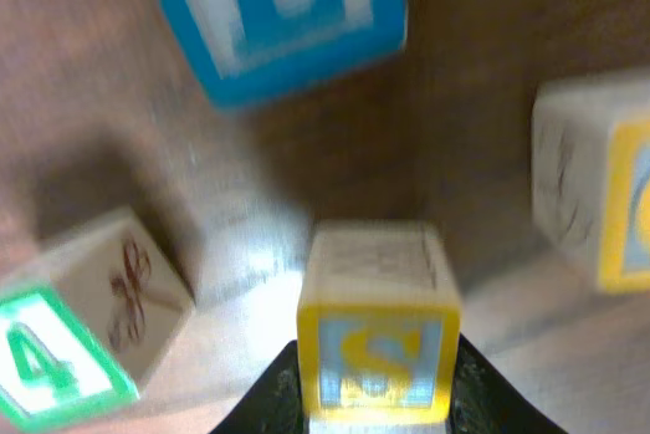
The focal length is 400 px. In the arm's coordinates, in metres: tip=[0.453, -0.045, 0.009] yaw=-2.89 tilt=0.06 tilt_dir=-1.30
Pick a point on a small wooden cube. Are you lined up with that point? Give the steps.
Small wooden cube: pixel (377, 316)
Going straight down, the gripper lands at: (363, 370)
Gap right in the image ≈ 0.003 m
Gap up in the image ≈ 0.024 m
Image right, in the arm's axes = (cos(yaw), sin(yaw)) = (cos(-2.89), sin(-2.89)) = (-0.969, -0.249)
Image up, in the arm's axes = (-sin(yaw), cos(yaw)) = (0.249, -0.969)
Move = gap right × image right + gap up × image up = 0.003 × (-0.969, -0.249) + 0.024 × (0.249, -0.969) = (0.003, -0.024) m
New position = tip + move = (0.453, -0.045) + (0.003, -0.024) = (0.456, -0.069) m
Length of the move = √(0.003² + (-0.024)²) = 0.024 m
Lined up (within 0.02 m)? 0.024 ≥ 0.02, so no
